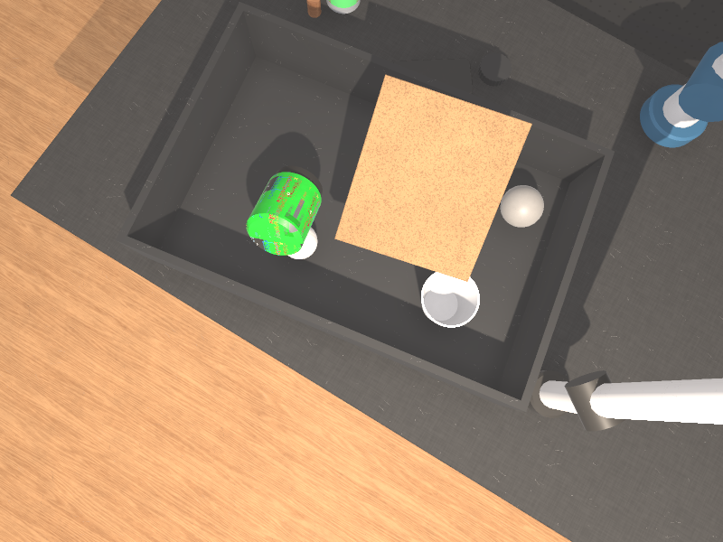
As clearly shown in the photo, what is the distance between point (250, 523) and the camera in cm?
148.8

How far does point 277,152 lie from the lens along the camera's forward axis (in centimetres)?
86.0

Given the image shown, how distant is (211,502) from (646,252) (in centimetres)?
131.0

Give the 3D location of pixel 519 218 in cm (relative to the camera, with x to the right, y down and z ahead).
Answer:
(24.5, -8.2, 80.2)

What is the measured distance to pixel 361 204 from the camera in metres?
0.70

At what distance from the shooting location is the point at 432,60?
0.90 meters

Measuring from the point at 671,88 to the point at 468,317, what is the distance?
0.54 meters

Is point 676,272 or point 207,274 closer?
point 207,274

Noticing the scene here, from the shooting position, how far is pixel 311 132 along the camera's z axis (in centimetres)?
86.8

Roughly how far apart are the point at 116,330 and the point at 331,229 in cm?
103.9

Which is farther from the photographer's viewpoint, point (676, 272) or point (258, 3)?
point (258, 3)

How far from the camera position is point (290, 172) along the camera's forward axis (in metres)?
0.75

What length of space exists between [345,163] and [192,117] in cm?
24.9

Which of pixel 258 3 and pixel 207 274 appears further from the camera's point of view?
pixel 258 3

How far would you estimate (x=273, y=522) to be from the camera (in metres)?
1.49

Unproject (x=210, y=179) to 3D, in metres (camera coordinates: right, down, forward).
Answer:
(-0.248, -0.150, 0.847)

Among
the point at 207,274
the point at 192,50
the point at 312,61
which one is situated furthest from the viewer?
the point at 192,50

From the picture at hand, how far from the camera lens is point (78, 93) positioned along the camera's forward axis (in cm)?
170.1

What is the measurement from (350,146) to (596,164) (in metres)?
0.39

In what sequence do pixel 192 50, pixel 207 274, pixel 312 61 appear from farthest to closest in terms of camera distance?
pixel 192 50, pixel 312 61, pixel 207 274

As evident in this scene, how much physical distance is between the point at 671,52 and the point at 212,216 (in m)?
0.95

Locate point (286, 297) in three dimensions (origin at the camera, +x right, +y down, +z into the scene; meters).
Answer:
(-0.118, 0.042, 0.817)

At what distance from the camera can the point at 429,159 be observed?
67.4 centimetres
